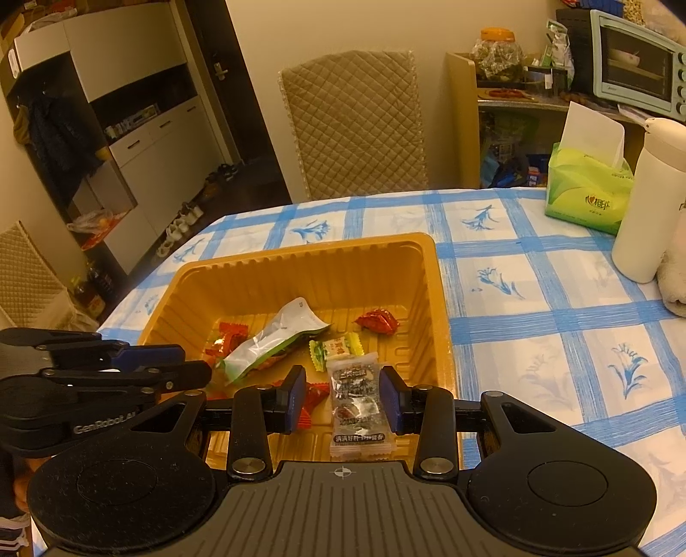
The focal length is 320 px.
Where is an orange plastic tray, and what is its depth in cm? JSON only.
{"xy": [344, 279], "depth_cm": 30.6}
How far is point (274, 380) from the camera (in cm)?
28.0
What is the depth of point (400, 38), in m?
0.832
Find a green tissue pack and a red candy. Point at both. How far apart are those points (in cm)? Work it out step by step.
Green tissue pack: at (587, 192), depth ≈ 29.9 cm
Red candy: at (380, 320), depth ≈ 28.0 cm
Gap in the image plane ≈ 31.2 cm
Depth gap = 29.9 - 28.0 = 1.9 cm
Total distance = sqrt(gap in the image plane^2 + depth gap^2) = sqrt(31.2^2 + 1.9^2) = 31.3 cm
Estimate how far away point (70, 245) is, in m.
1.557
